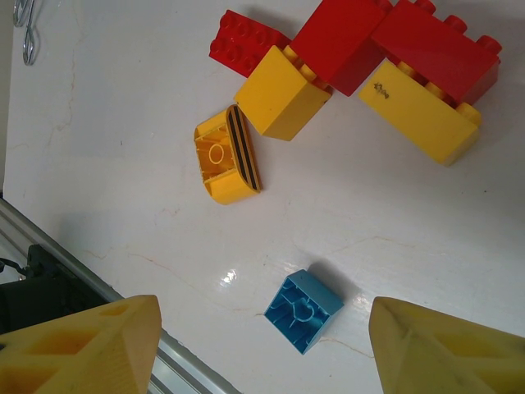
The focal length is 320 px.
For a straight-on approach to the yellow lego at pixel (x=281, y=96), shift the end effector 0.01 meters to the right and 0.04 meters up.
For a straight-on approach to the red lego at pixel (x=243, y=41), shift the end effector 0.01 meters to the left and 0.07 meters up.
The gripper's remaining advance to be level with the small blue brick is 0.07 meters.
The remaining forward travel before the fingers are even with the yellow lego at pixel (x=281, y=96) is 0.11 meters.
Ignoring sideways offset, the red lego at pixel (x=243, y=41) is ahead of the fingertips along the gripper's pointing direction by 0.15 meters.
